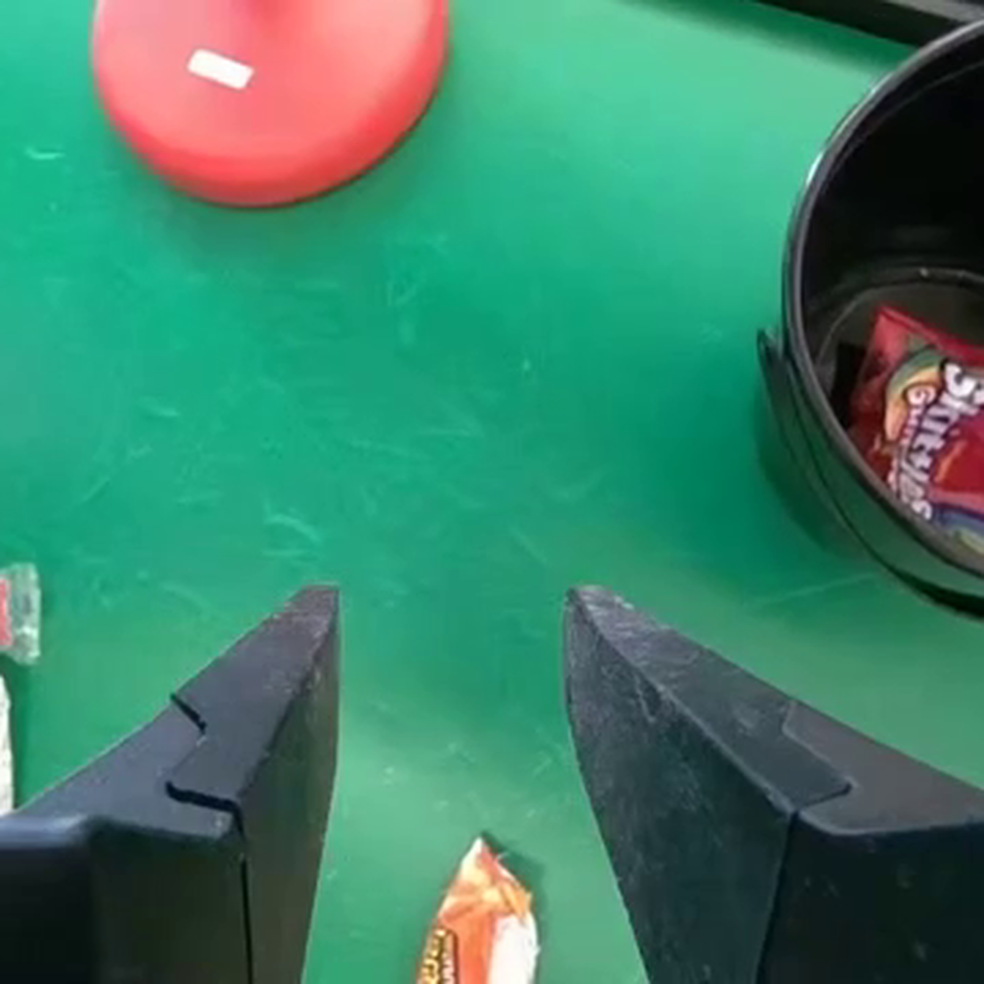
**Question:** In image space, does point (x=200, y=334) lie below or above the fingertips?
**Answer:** Above.

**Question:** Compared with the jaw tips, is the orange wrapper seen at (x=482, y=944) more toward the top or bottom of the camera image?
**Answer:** Bottom.

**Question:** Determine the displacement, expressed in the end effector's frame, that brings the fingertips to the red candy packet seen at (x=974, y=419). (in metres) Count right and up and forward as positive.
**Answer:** (0.171, -0.021, 0.171)

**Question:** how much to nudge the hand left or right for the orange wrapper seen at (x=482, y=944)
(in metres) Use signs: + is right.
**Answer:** 0.018

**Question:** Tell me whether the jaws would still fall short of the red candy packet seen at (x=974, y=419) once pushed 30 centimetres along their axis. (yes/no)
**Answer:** No.

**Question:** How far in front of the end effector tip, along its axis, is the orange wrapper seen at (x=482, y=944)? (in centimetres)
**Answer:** 11.5

